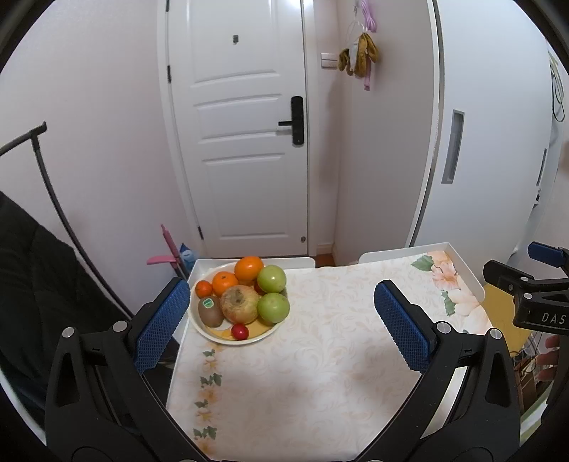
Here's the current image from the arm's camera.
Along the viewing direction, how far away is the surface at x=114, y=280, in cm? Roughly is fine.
about 63 cm
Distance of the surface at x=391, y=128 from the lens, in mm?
about 568 mm
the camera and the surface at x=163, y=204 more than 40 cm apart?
yes
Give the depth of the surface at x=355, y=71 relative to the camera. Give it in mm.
about 571 mm
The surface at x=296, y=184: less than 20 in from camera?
no
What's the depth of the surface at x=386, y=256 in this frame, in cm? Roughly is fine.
about 47 cm
